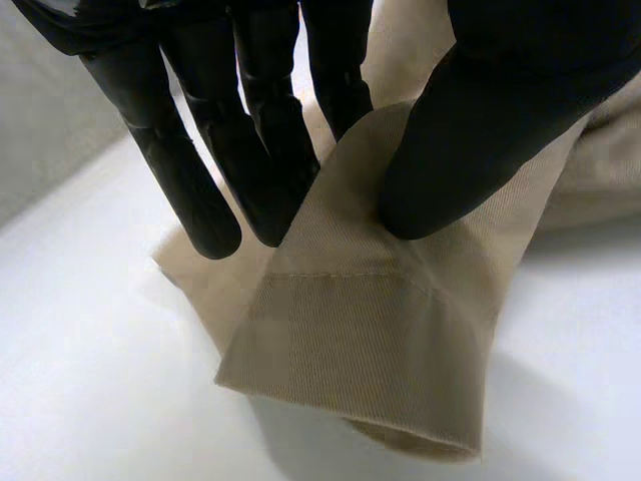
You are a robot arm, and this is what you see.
Operator: Give the depth of the spot at pixel (x=36, y=244) relative to the camera.
Robot: Around 41.2 centimetres.
Operator: The spot at pixel (x=140, y=420) and the spot at pixel (x=112, y=274): which is further from the camera?
Robot: The spot at pixel (x=112, y=274).
Operator: Hey, which is nearer the camera, the spot at pixel (x=31, y=77) or the spot at pixel (x=214, y=399)?
Robot: The spot at pixel (x=214, y=399).
Operator: Checking: how far is the spot at pixel (x=130, y=425) from the spot at pixel (x=112, y=274)?
Robot: Around 14.0 centimetres.
Operator: For the log: distance between the spot at pixel (x=214, y=399) and the spot at pixel (x=140, y=420)?
Robot: Around 4.0 centimetres.
